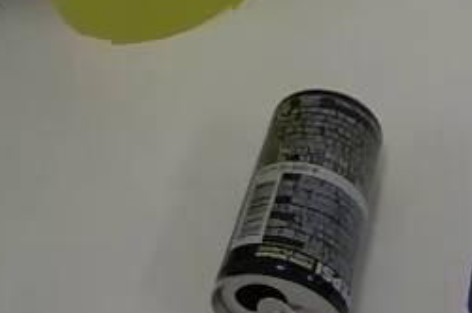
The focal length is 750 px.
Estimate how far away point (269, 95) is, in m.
0.421
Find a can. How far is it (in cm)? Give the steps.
Pixel: (301, 227)
Endpoints: (240, 207), (362, 232)
Span in pixels = √((362 - 240)² + (232 - 207)²) = 125 px
Actual span ≈ 5.0 cm
Depth = focal length × actual span / span in pixels = 750 × 5.0 / 125 = 30.0 cm
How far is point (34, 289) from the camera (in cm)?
35.3
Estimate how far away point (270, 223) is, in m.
0.285
